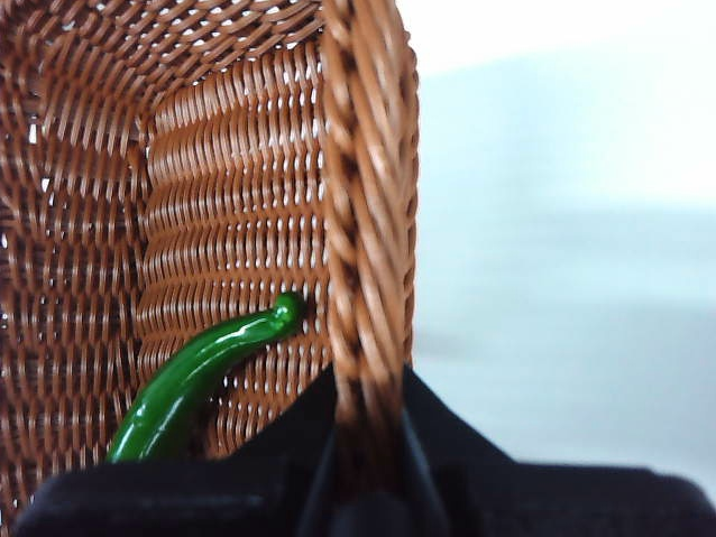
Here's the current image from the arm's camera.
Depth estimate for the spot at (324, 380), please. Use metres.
The depth is 0.109 metres.
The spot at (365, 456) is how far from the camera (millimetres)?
It's about 97 millimetres away.
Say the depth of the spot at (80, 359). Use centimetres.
About 23.5 centimetres.
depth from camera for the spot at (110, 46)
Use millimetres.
218 millimetres.
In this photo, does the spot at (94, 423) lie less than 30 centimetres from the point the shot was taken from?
Yep.
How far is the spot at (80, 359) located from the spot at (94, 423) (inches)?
Close to 1.2 inches.
